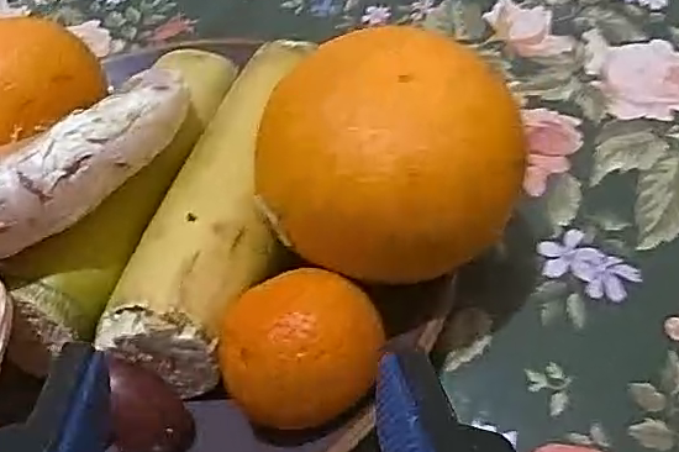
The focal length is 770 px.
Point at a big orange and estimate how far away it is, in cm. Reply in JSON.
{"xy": [393, 141], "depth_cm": 15.7}
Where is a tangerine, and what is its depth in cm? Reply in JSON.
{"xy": [304, 336], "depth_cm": 15.7}
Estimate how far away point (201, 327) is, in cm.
17.5
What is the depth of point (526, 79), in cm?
25.9
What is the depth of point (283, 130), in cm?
17.2
